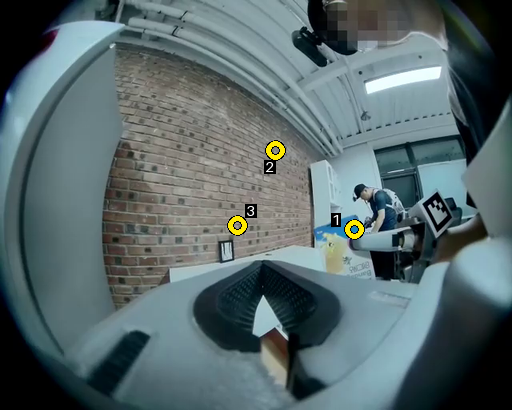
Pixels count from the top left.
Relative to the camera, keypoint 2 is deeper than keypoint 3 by 0.435 m.
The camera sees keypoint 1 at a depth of 0.180 m.
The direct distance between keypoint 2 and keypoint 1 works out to 1.347 m.
